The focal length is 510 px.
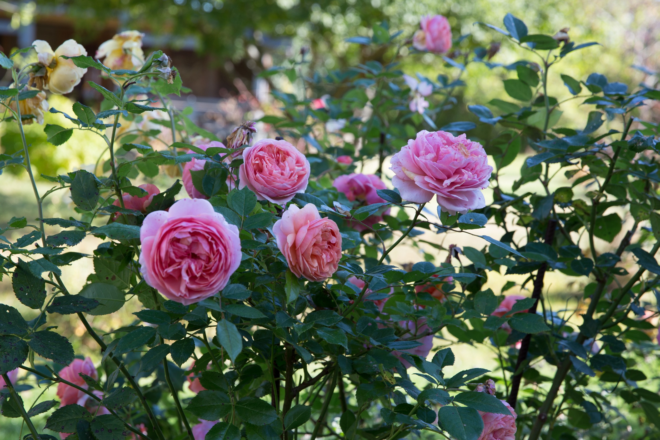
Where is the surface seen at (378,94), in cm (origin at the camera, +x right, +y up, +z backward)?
(13, 34, -138)

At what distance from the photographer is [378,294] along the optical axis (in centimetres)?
78

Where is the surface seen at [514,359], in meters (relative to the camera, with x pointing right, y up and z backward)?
(0.46, -0.34, -1.27)

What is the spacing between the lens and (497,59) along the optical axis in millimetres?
8945

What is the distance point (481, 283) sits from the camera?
1.03 meters

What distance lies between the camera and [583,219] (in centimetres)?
113

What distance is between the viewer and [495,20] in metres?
9.06

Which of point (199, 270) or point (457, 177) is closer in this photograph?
point (199, 270)

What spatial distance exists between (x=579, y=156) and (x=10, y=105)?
40.1 inches

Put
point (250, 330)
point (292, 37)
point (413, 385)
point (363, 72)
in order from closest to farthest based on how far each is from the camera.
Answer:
point (413, 385)
point (250, 330)
point (363, 72)
point (292, 37)

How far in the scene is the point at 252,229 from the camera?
0.70 meters

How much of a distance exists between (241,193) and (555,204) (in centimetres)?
78

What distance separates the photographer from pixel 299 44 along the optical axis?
378 inches

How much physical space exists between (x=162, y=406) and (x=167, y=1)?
8.55 meters

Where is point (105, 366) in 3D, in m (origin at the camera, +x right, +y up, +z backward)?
(-0.44, -0.29, -1.01)

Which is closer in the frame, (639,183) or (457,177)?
(457,177)

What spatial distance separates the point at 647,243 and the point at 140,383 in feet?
6.58

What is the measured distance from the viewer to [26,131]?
6.73 meters

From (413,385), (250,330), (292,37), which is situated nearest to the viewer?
(413,385)

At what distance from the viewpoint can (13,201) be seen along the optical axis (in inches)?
234

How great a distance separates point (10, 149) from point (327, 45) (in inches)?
228

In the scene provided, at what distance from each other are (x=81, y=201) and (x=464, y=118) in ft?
38.1

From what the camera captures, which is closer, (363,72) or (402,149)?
(402,149)
